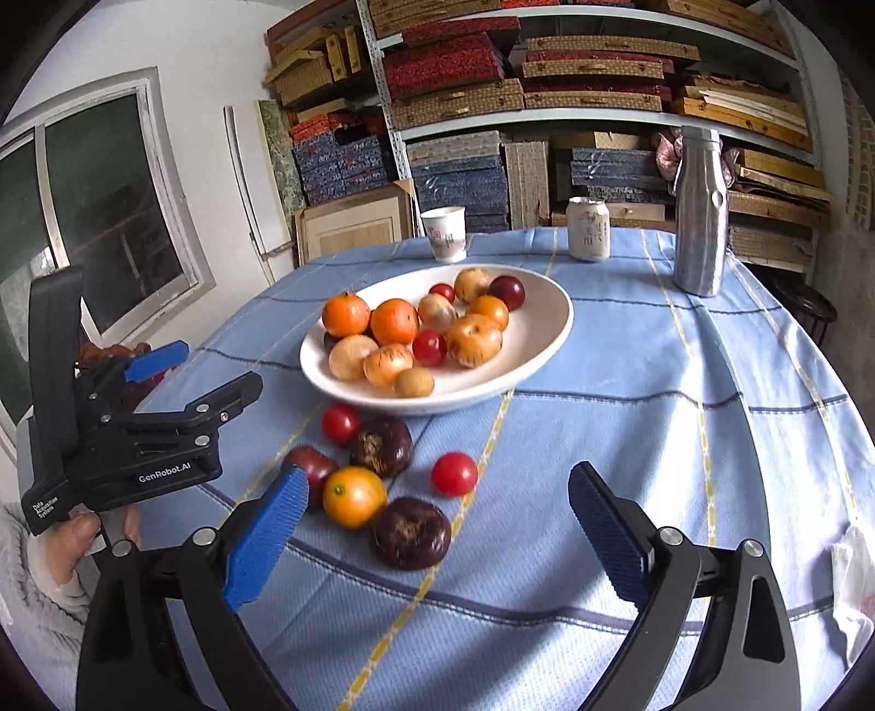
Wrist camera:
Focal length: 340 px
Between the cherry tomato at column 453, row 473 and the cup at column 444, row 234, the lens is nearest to the cherry tomato.
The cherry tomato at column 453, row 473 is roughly 3 cm across.
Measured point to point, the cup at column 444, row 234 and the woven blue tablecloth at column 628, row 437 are 42 cm apart.
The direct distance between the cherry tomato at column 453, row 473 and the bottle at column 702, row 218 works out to 39 cm.
